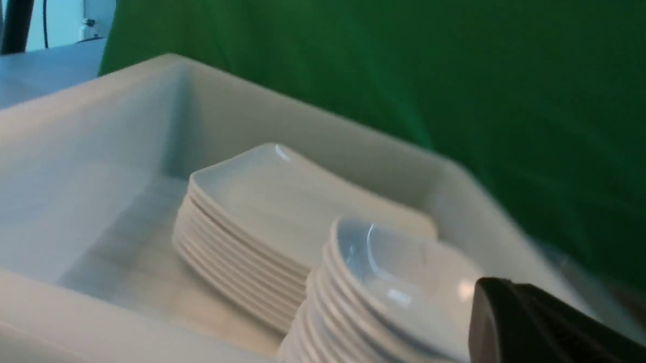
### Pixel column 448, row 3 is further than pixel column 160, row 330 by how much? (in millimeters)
434 millimeters.

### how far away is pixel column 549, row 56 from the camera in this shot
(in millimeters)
620 millimeters.

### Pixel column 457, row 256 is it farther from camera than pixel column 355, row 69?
No.

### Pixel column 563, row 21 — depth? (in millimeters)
604 millimeters.

